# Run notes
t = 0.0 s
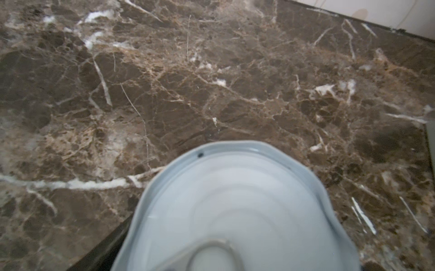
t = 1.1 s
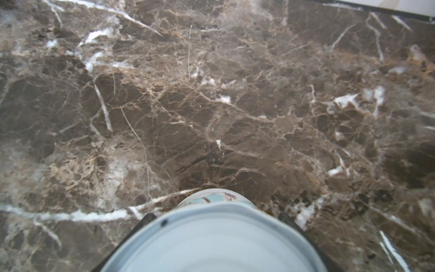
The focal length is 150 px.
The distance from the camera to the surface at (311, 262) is 0.05 m.
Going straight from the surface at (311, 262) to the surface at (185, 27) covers 0.17 m.
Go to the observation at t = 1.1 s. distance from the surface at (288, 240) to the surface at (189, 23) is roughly 0.16 m
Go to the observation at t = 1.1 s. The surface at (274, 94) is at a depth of 0.12 m.
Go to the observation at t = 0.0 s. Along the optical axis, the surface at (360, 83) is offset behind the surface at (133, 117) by 0.03 m.
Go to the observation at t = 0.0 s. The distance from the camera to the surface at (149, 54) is 0.13 m.
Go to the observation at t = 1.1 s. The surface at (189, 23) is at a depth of 0.14 m.
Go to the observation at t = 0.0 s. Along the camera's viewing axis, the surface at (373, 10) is 0.19 m out.
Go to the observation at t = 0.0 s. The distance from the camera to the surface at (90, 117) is 0.11 m.
